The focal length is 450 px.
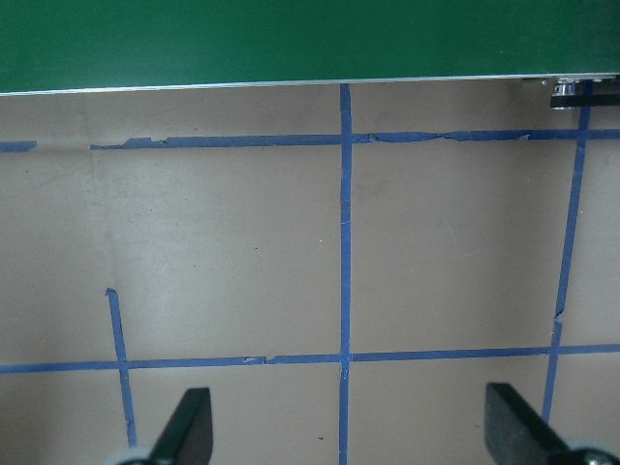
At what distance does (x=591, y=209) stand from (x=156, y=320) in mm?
474

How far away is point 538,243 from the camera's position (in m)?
0.48

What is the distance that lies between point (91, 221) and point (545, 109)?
46.7 cm

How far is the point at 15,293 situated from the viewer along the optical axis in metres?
0.47

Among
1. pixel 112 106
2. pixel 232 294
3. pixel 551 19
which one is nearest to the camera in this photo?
pixel 551 19

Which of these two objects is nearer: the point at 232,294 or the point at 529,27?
the point at 529,27

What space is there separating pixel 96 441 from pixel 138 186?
305mm

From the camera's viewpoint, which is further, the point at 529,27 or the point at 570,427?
the point at 570,427

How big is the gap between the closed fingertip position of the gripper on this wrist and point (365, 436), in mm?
413

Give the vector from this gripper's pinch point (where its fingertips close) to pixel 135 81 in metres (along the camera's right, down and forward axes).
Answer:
(-0.152, -0.177, 0.197)

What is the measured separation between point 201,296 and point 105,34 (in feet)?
0.86

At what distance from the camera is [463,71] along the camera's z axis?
36.1cm

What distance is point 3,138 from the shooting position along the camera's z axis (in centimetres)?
43.3

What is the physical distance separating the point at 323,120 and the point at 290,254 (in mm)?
140

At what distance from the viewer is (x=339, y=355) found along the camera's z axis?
1.643 ft

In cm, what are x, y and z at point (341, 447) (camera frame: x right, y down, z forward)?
(3.5, 25.3, 53.0)

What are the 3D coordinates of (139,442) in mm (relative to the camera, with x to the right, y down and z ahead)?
(-199, 243, 521)

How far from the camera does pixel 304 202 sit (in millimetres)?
458

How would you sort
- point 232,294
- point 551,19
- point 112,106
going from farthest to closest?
1. point 232,294
2. point 112,106
3. point 551,19

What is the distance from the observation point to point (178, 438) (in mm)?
114

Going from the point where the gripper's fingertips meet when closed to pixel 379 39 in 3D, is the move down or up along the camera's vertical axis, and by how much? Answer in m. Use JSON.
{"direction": "up", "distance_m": 0.210}

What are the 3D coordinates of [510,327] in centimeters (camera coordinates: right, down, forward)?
(22.0, 10.6, 49.9)

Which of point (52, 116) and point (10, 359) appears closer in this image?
point (52, 116)

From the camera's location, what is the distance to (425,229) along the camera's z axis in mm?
469

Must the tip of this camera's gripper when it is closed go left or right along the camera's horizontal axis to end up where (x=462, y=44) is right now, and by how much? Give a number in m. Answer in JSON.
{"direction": "right", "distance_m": 0.108}

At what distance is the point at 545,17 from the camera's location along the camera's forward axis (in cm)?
35.5

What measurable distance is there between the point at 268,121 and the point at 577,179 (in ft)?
1.05
